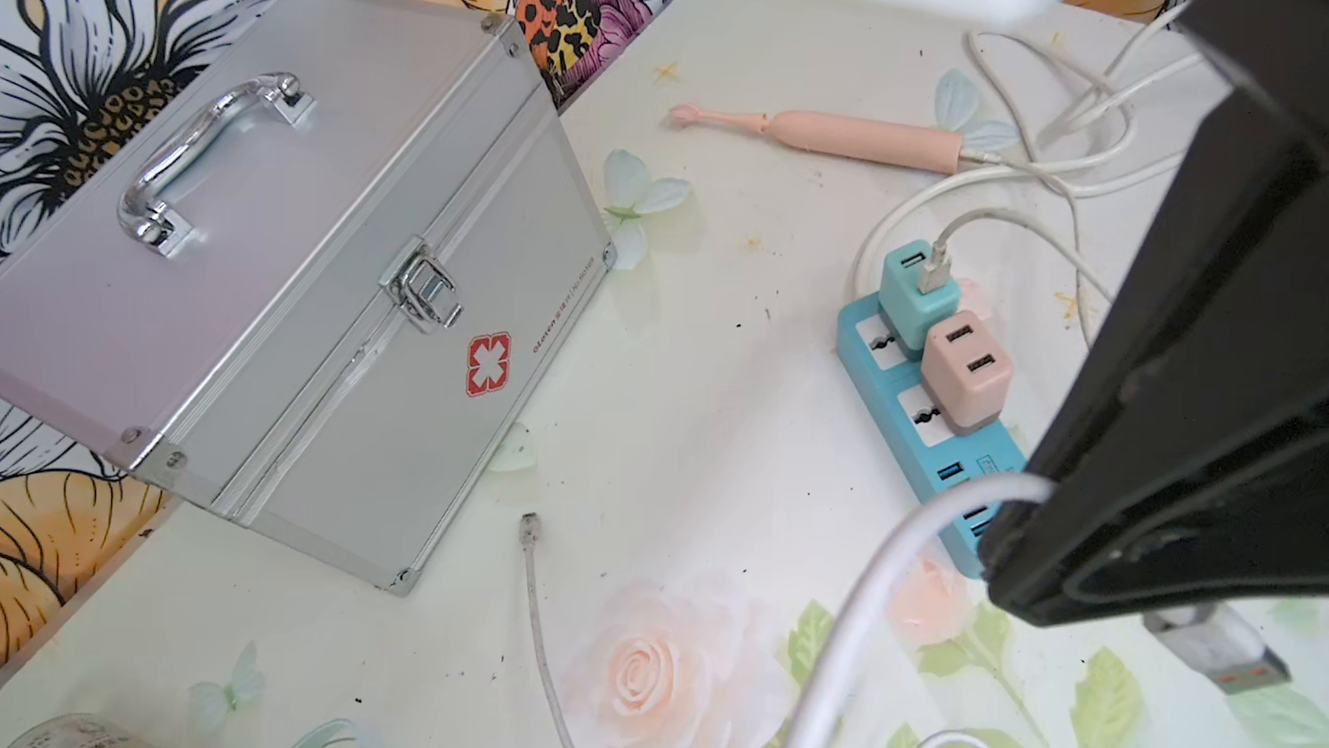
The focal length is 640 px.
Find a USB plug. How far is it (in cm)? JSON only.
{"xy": [1219, 658], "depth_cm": 12.9}
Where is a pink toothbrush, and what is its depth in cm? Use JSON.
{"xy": [847, 133], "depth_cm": 46.1}
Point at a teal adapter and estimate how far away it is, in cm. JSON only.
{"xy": [907, 273], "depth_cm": 33.2}
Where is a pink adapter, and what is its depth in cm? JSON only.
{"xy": [965, 370], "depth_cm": 30.6}
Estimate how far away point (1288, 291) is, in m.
0.073
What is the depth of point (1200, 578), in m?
0.108
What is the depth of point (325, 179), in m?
0.286
